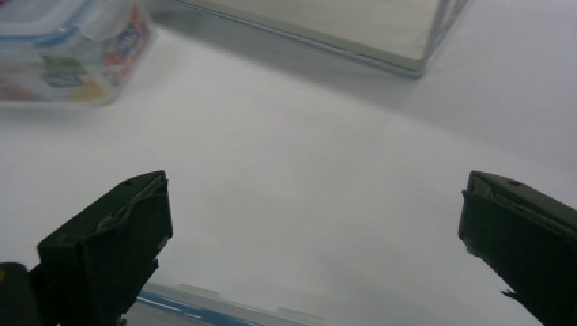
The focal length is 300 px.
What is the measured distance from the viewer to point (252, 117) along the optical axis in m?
0.226

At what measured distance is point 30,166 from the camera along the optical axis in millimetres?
226

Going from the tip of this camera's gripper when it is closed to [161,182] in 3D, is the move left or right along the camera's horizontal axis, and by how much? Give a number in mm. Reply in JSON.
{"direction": "left", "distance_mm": 45}

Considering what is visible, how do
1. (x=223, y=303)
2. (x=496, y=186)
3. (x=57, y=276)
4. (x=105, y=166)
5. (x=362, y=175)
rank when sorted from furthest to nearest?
1. (x=105, y=166)
2. (x=362, y=175)
3. (x=223, y=303)
4. (x=496, y=186)
5. (x=57, y=276)

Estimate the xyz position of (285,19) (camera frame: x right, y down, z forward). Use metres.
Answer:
(-0.003, -0.129, 0.266)

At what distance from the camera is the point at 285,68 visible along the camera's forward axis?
0.253 m

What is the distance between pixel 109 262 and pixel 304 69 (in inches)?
8.59

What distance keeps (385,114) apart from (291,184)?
0.280ft

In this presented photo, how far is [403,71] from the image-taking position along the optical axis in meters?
0.227

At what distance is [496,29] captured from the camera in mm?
244

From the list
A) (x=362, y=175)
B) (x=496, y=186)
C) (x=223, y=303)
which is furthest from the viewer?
(x=362, y=175)

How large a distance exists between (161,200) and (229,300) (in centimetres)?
9.6

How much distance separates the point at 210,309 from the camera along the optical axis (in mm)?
154

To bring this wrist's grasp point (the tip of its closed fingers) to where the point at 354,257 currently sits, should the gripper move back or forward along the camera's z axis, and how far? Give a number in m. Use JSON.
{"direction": "forward", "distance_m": 0.047}

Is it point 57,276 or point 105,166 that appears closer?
point 57,276

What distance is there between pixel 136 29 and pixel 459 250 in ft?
1.003

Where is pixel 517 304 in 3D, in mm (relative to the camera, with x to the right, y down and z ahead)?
(108, 67, 138)

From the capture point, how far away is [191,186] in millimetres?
198

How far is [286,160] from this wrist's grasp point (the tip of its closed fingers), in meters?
0.088

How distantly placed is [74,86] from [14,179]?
0.274 feet

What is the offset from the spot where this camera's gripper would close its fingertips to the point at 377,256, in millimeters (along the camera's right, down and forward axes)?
(39, 44, 46)

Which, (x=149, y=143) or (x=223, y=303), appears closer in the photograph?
(x=223, y=303)

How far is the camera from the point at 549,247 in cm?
6.2

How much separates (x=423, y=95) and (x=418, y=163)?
2.38 inches

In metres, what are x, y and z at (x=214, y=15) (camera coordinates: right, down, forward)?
(-0.079, -0.158, 0.315)

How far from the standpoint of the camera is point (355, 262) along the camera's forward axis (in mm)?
157

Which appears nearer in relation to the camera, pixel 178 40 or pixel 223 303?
pixel 223 303
